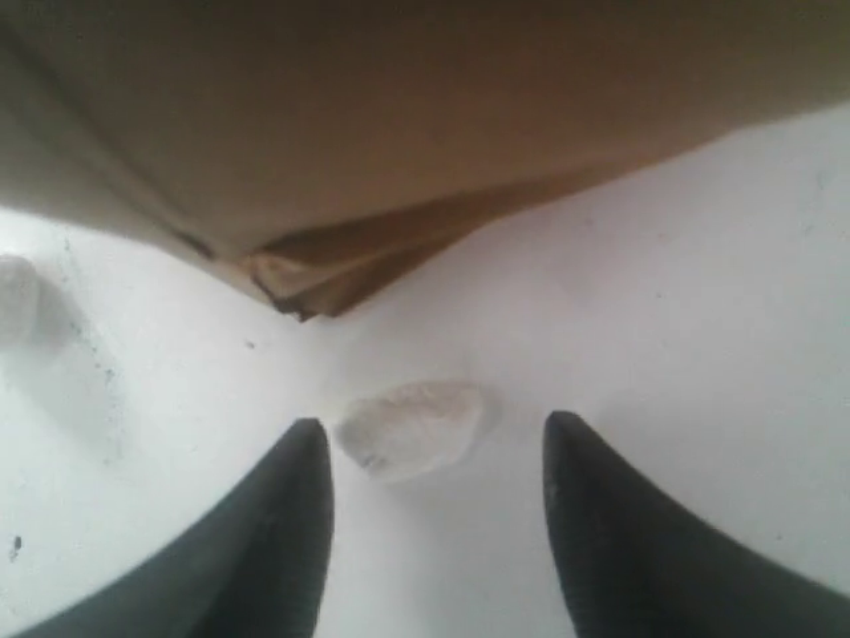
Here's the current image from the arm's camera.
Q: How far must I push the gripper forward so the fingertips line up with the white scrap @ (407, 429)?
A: 18 millimeters.
